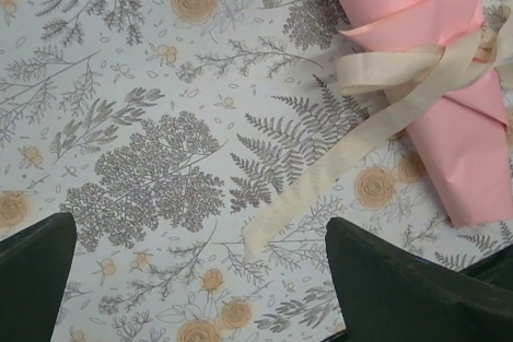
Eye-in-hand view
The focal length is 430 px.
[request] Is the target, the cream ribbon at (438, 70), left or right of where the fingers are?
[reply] right
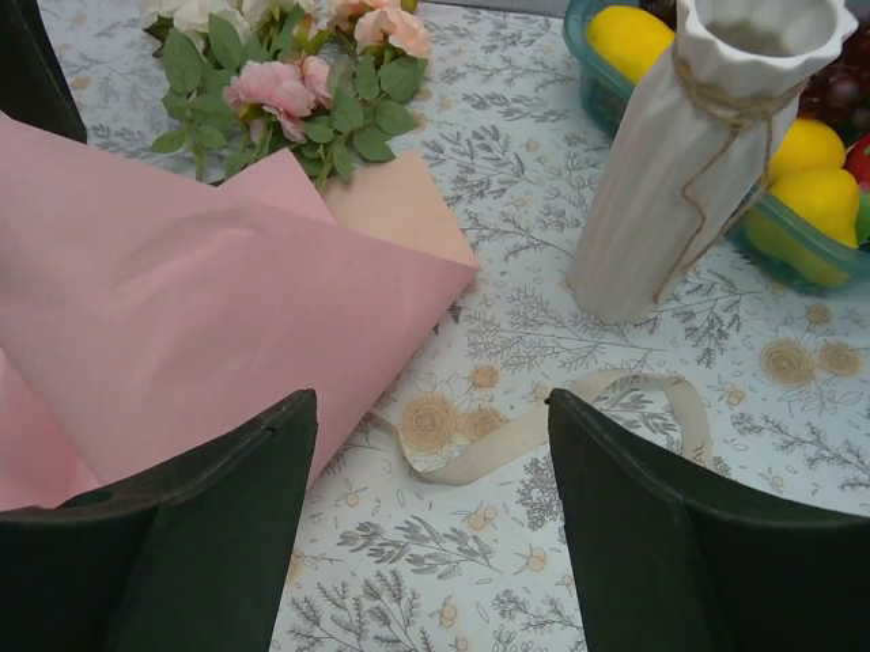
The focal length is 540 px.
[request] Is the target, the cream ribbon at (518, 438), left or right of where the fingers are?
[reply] right
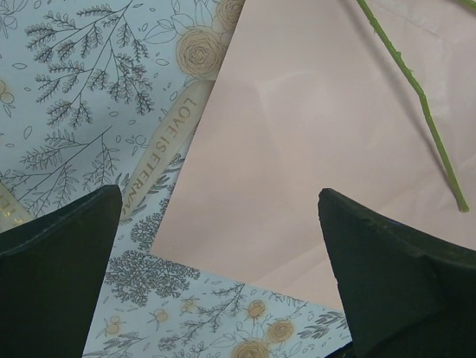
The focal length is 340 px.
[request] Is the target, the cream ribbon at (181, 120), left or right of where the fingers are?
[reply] left
